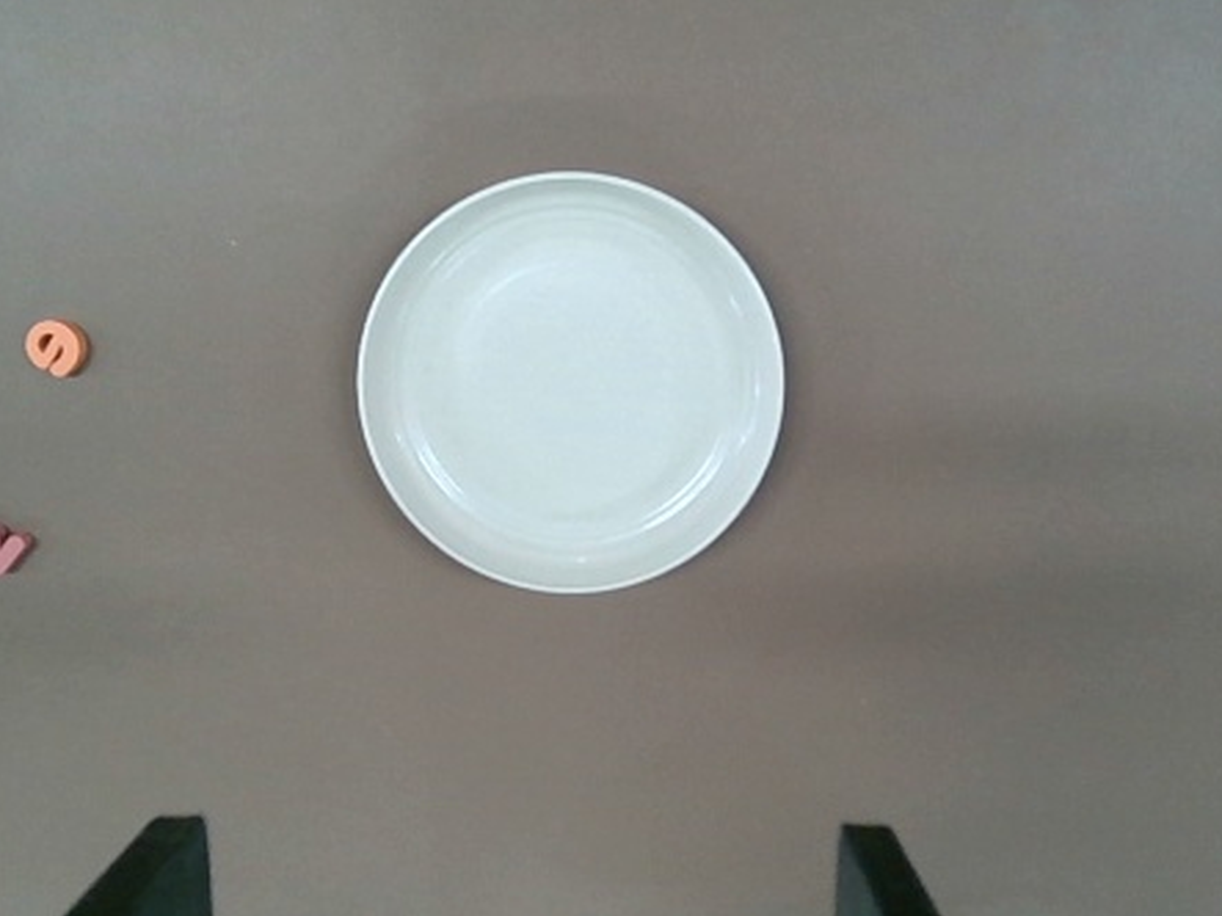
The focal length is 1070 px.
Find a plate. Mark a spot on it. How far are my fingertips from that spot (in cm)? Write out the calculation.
Where the fingertips would meet: at (532, 848), depth ~ 16.4 cm
Plate: at (569, 360), depth ~ 51.4 cm
Ahead = object depth - fingertip depth = 51.4 - 16.4 = 35.0 cm
Right of the fingertips ~ -0.5 cm
Down from the fingertips ~ -10.8 cm
Straight-line distance = sqrt(ahead**2 + right**2 + down**2) = sqrt(35.0**2 + (-0.5)**2 + (-10.8)**2) = 36.6 cm
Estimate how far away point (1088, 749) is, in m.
0.562
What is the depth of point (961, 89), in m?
0.491
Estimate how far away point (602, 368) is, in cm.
51.5
